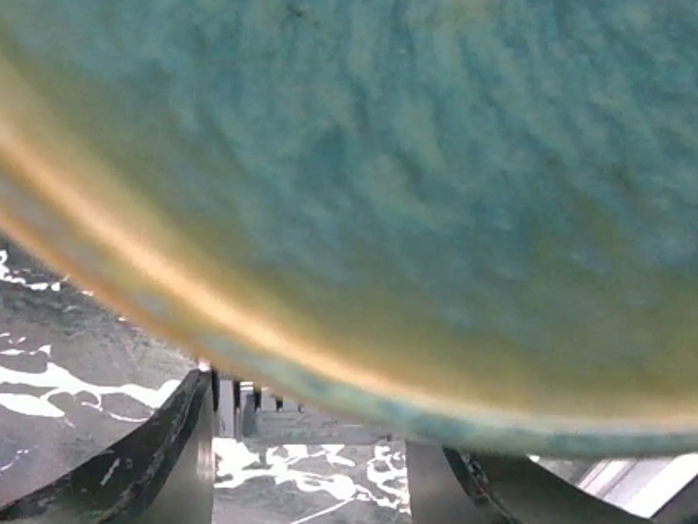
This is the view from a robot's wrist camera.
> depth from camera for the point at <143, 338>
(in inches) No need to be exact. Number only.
6
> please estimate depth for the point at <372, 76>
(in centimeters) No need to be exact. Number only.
9
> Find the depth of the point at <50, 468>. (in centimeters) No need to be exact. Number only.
17
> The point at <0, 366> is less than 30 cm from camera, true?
Yes.
